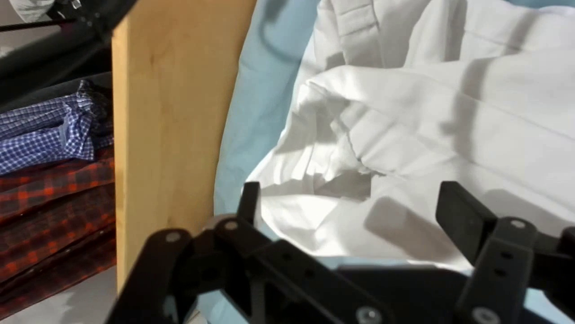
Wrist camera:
Of the two, the point at x=537, y=42 and the footboard at x=179, y=112, the one nearest the camera is the point at x=537, y=42.
The camera depth at the point at x=234, y=17 is 30.3 cm.
The distance separating the point at x=189, y=50 and the footboard at x=179, y=112 is roughly 7.1 cm.
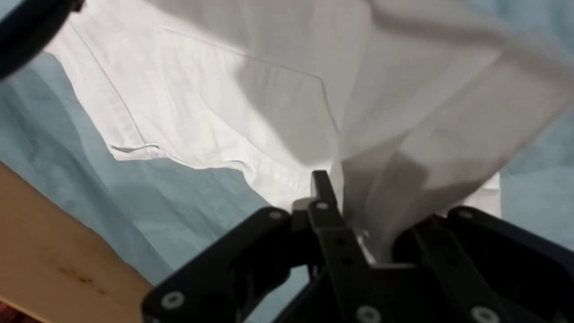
Of the two, the cloth at x=201, y=89 and the point at x=82, y=147, the one nearest the camera is the cloth at x=201, y=89.
The camera depth at the point at x=320, y=205 is 12.8 cm.
The distance separating the cloth at x=201, y=89 and the point at x=400, y=194 is roughly 22.4 cm.
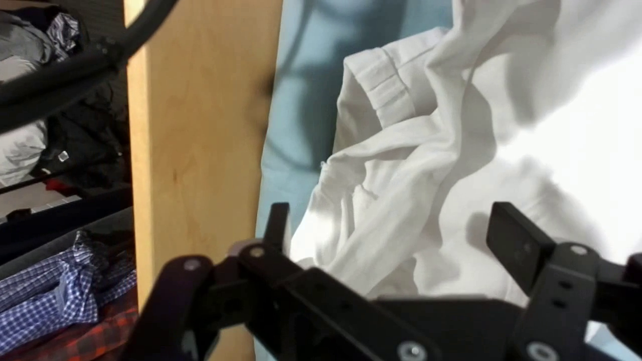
Of the two, the point at x=504, y=168 and the point at x=201, y=213, the one nearest the camera is the point at x=504, y=168.
The camera depth at the clothing at x=451, y=150 is 26.2 cm.
The distance separating the clothing at x=451, y=150 and the point at x=416, y=70 is roughly 6.5 cm.
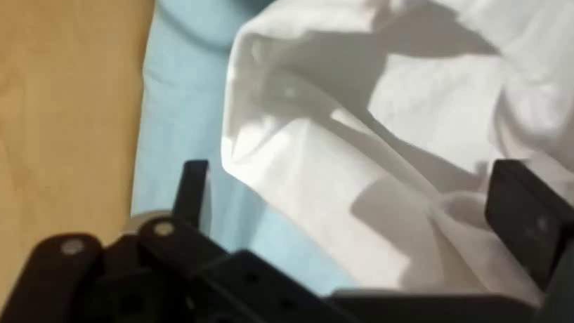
Of the two, the blue cover at x=187, y=109 and the wooden footboard at x=36, y=102, the one nearest the camera is the wooden footboard.
The camera depth at the point at x=7, y=215 is 27.6 cm.
The distance separating the point at x=7, y=215 and the wooden footboard at x=36, y=102 is roughly 7.1 cm.
